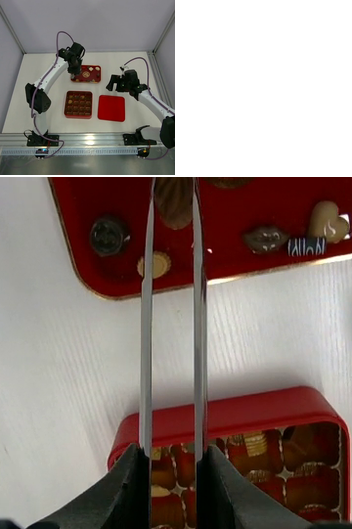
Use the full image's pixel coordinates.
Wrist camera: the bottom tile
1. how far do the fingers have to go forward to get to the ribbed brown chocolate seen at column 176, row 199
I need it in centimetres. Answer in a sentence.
For the fingertips to be even with the ribbed brown chocolate seen at column 176, row 199, the arm must advance 7.7 centimetres.
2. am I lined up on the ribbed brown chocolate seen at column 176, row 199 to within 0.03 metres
No.
